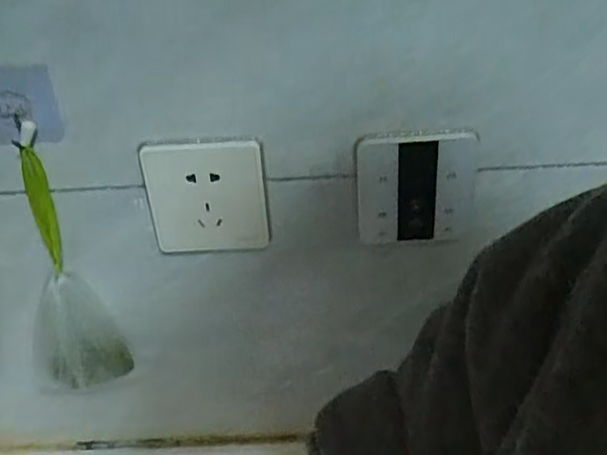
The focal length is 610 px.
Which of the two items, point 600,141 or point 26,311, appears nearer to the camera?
point 600,141

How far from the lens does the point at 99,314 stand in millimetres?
529

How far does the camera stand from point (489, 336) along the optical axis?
272mm

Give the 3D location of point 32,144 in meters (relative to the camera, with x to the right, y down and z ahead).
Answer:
(-0.190, -0.058, 0.430)

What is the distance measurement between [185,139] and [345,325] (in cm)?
22.8

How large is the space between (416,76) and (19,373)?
434 millimetres

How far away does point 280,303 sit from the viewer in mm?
536

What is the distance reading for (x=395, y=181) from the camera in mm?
446

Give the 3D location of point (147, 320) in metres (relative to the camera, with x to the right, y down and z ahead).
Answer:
(-0.138, 0.082, 0.543)

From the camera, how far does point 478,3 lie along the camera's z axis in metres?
0.378

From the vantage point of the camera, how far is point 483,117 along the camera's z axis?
1.397 feet

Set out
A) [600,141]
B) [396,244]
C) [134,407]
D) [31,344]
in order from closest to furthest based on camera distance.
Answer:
[600,141]
[396,244]
[31,344]
[134,407]

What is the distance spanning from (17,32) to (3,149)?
0.082 m

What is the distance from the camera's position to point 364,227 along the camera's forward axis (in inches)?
18.70

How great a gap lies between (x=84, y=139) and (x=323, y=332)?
0.266 meters

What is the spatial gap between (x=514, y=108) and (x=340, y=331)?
25.0 cm

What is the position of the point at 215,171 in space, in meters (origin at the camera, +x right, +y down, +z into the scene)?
(-0.064, -0.041, 0.449)

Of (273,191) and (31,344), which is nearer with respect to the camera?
(273,191)

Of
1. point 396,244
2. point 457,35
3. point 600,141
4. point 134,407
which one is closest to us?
point 457,35

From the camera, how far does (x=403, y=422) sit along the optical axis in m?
0.332

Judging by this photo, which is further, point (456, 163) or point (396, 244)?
point (396, 244)

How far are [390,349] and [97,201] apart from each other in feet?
0.952

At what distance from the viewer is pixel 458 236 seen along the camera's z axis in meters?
0.478
